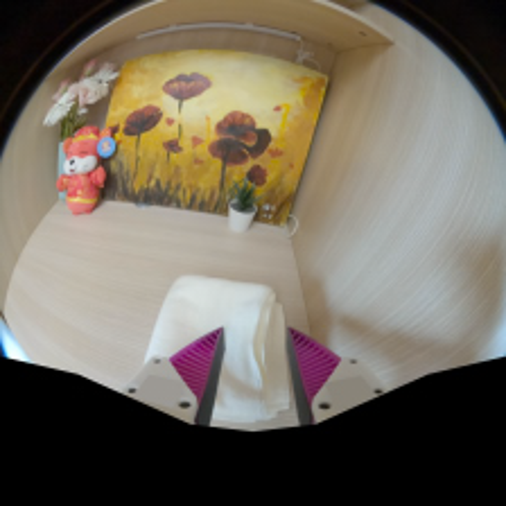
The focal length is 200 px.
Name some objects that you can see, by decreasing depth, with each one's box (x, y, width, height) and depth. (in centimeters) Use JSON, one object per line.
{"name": "small potted plant", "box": [228, 178, 32, 55], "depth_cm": 39.7}
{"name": "yellow poppy flower painting", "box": [104, 50, 224, 176], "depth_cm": 33.2}

